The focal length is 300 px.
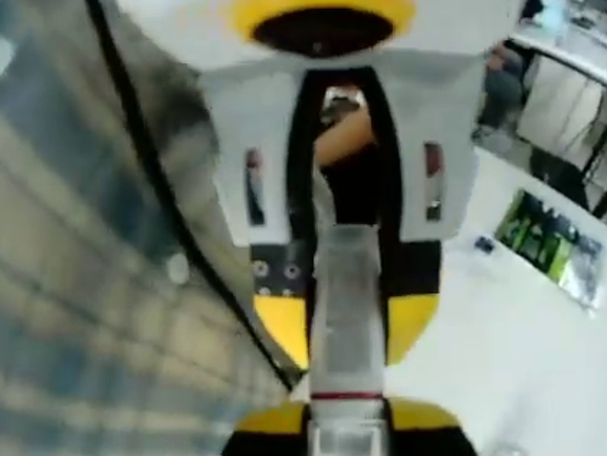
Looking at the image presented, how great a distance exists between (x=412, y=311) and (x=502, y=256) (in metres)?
0.225

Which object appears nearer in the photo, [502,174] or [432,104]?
[432,104]

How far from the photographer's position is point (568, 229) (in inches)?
10.50

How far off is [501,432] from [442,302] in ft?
0.443

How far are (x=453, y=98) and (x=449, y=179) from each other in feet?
0.089

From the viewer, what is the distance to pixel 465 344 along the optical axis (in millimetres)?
222

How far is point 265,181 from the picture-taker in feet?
0.340

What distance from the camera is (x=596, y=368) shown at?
168 mm

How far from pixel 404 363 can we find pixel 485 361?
7.5 centimetres

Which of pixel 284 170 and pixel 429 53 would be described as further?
pixel 284 170

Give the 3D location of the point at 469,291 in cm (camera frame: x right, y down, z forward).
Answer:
(15.7, 5.8, 25.1)

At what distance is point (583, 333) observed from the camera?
195 mm

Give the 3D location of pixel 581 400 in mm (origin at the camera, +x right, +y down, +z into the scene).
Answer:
(262, 158, 156)

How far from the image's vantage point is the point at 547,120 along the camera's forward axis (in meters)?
1.202

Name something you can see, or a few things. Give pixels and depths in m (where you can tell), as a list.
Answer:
- bottle (350,343): 0.109 m
- plaid shirt (17,285)

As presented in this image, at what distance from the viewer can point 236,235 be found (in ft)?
0.372

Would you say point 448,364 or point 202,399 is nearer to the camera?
point 202,399

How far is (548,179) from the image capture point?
1.110 metres
